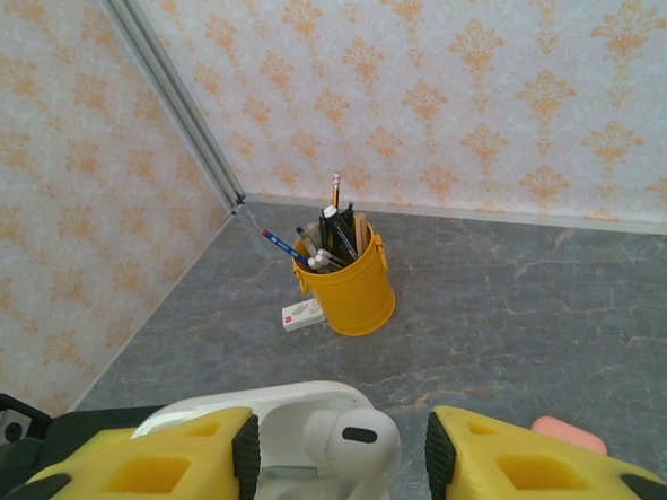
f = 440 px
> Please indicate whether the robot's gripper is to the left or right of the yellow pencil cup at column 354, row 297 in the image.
left
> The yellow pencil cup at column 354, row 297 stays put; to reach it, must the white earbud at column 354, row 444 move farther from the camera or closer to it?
farther
